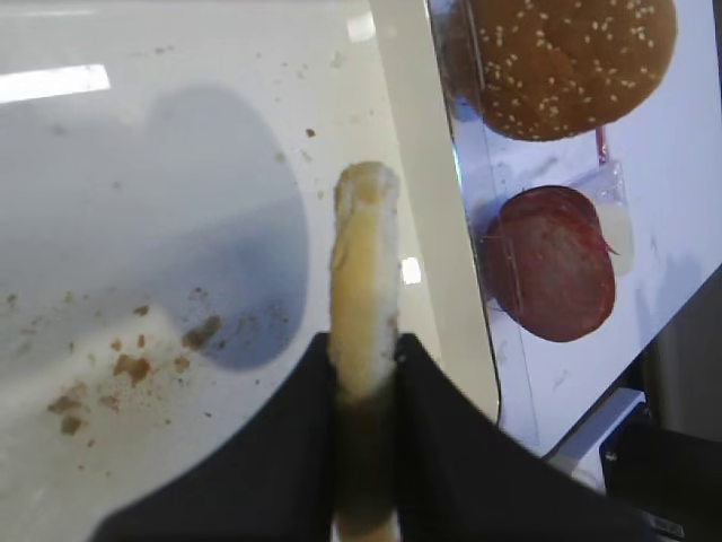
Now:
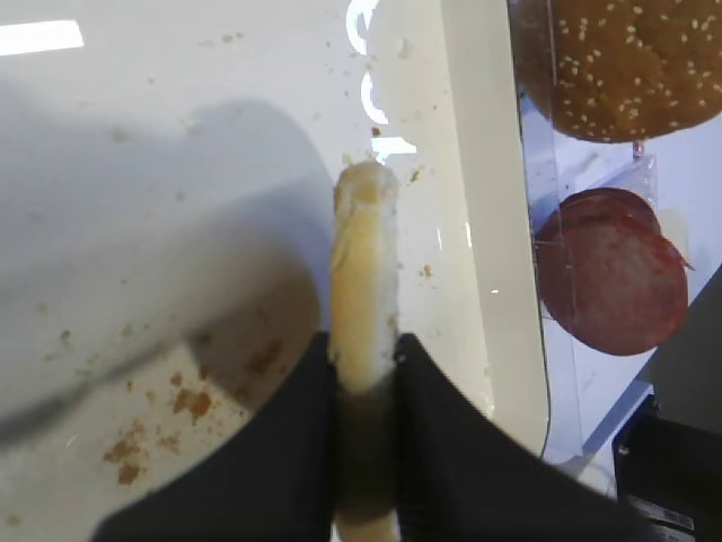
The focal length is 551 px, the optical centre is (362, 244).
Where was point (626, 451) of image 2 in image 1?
[614, 457]
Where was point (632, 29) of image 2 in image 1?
[541, 34]
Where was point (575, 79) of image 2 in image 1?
[499, 82]
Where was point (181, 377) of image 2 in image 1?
[120, 344]
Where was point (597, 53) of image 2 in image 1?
[514, 57]
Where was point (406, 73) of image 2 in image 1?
[340, 82]
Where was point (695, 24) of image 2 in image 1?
[595, 25]
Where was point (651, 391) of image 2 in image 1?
[642, 399]
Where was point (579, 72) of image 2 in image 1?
[501, 76]
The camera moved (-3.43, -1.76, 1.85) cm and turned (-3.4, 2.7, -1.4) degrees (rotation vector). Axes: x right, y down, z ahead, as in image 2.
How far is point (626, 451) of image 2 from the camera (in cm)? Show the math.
Same point in image 1: (614, 457)
Lens distortion: small
Without the rotation = (614, 457) rotated by (3.4, -2.7, 1.4) degrees = (574, 422)
Shift in x = 574 − 626 = -52 px
Pixels from centre = 574 − 362 = 212 px
Depth = (focal length × move right − pixels from centre × move ahead) / shift = (551 × (-3.43) − 212 × 1.85) / (-52) = (-1889.93 − 392.2) / (-52) = -2282.13 / (-52) = 43.9 cm
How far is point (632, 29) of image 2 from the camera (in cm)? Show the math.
Same point in image 1: (541, 34)
Lens distortion: small
Without the rotation = (541, 34) rotated by (3.4, -2.7, 1.4) degrees = (522, 3)
Shift in x = 522 − 632 = -110 px
Pixels from centre = 522 − 362 = 160 px
Depth = (focal length × move right − pixels from centre × move ahead) / shift = (551 × (-3.43) − 160 × 1.85) / (-110) = (-1889.93 − 296) / (-110) = -2185.93 / (-110) = 19.9 cm
